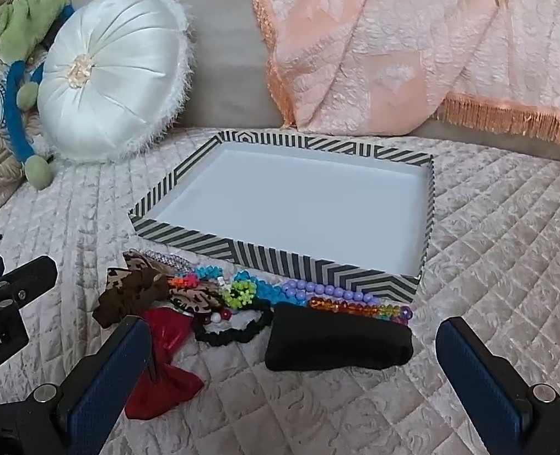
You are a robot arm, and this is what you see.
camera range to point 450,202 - 39.6 cm
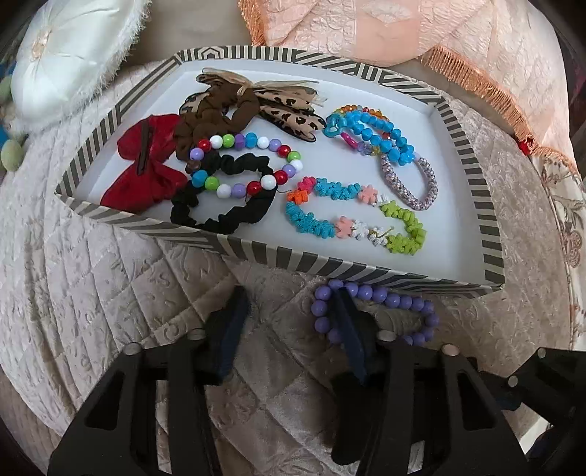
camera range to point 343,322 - 9.7 cm
